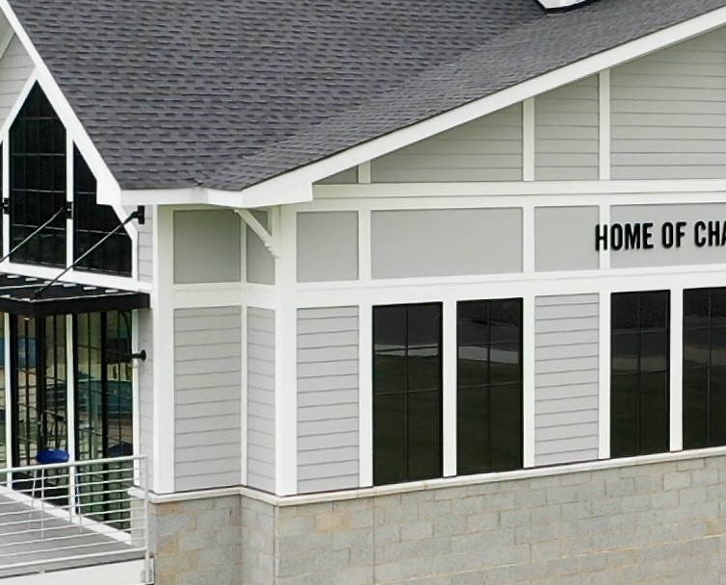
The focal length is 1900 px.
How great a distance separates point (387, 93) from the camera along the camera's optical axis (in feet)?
68.6

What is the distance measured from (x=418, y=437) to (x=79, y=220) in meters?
4.33

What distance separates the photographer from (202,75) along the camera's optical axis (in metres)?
20.3

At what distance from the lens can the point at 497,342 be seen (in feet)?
63.8

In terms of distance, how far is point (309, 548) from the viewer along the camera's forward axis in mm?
18369

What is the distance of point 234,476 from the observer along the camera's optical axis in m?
18.8

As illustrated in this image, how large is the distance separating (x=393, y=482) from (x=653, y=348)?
11.5 feet

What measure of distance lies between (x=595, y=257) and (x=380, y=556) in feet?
12.8

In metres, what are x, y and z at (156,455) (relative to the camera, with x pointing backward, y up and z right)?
(-18.46, -1.57, -1.99)

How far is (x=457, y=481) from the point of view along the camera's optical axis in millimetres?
19191

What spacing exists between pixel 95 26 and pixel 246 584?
6232 millimetres

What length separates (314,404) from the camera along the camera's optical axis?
1831cm

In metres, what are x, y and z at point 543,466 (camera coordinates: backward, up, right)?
(-19.78, -1.80, 1.87)

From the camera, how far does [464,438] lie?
63.2 feet

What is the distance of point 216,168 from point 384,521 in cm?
383

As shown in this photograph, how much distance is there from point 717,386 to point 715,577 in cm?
213

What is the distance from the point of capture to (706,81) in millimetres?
20674

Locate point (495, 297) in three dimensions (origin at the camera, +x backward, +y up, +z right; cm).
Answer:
(-1934, -5, 135)
